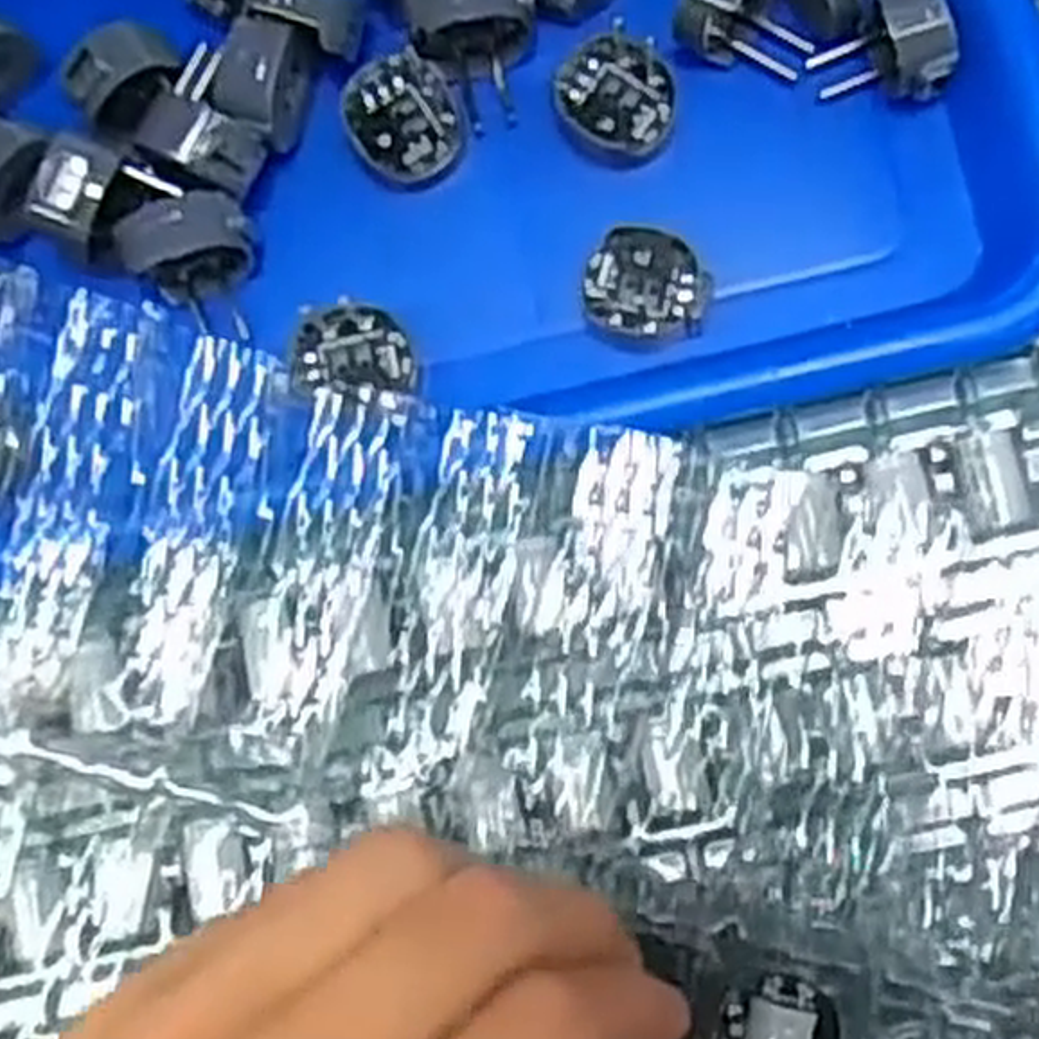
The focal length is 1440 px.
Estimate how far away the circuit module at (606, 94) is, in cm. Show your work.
Edge pixels: (614, 23), (614, 166)
Real size ≈ 3.3 cm
Size in the image = 166 - 23 = 143 px
Depth = focal length · real size / size in the image = 1440 · 3.3 / 143 = 33.2 cm
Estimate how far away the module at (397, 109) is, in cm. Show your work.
Edge pixels: (379, 57), (433, 184)
Real size ≈ 3.2 cm
Size in the image = √((433 - 379)² + (184 - 57)²) = 138 px
Depth = focal length · real size / size in the image = 1440 · 3.2 / 138 = 33.4 cm
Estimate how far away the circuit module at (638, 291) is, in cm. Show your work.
Edge pixels: (580, 284), (710, 284)
Real size ≈ 2.9 cm
Size in the image = 710 - 580 = 130 px
Depth = focal length · real size / size in the image = 1440 · 2.9 / 130 = 32.1 cm
